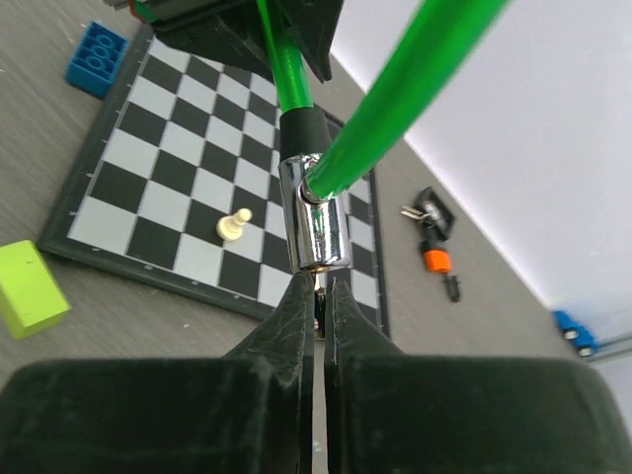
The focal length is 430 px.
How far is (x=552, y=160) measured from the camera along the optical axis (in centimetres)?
67.8

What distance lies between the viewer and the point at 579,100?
0.620 metres

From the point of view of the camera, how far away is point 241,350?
0.087 meters

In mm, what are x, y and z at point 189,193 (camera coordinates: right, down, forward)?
(-105, -36, 358)

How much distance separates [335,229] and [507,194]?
2.237 feet

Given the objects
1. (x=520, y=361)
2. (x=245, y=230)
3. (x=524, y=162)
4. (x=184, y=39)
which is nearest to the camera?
(x=520, y=361)

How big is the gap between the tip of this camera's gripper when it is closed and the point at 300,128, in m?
0.056

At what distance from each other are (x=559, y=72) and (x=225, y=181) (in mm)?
530

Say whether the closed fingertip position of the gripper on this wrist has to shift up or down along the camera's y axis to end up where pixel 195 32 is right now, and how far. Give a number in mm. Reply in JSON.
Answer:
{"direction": "up", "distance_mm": 83}

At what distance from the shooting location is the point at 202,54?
15.1 cm

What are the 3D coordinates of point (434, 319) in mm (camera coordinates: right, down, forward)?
(149, 104, 534)

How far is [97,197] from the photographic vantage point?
306 mm

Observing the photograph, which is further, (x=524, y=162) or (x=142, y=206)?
(x=524, y=162)

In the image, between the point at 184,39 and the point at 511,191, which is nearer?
the point at 184,39

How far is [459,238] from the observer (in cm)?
68.4

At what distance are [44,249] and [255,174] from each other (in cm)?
19.8

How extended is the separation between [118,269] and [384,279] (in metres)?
0.279

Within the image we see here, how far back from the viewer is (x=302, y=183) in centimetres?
14.0

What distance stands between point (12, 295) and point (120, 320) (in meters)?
0.069

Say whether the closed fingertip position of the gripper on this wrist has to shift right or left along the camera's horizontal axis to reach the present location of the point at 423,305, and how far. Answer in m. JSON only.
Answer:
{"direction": "right", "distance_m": 0.133}

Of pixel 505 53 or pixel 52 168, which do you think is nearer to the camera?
pixel 52 168

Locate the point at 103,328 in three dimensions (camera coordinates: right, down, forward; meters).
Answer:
(-0.142, 0.061, 0.288)

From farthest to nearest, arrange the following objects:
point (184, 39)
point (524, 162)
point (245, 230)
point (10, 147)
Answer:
1. point (524, 162)
2. point (245, 230)
3. point (10, 147)
4. point (184, 39)

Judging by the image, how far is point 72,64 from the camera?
34.2 centimetres

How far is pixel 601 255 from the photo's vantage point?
72.2cm

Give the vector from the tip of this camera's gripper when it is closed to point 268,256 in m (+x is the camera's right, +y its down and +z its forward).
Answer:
(-0.045, 0.000, 0.232)

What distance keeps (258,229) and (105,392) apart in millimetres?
356
